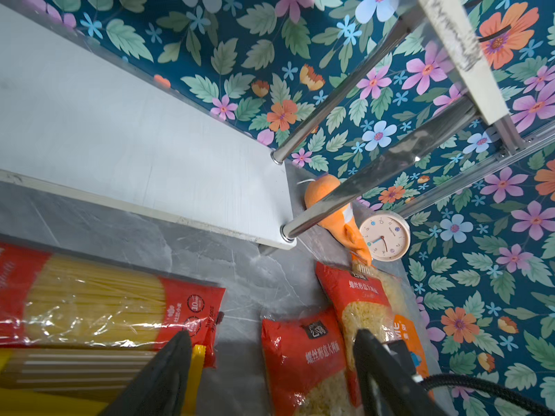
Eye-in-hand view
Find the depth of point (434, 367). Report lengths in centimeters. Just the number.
61.7
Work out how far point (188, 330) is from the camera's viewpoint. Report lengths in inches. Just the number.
10.0
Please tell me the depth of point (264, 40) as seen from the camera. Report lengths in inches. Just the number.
17.7
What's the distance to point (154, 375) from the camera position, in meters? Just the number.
0.068
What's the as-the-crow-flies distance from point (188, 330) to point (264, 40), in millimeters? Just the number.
475
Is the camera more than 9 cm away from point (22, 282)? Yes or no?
Yes
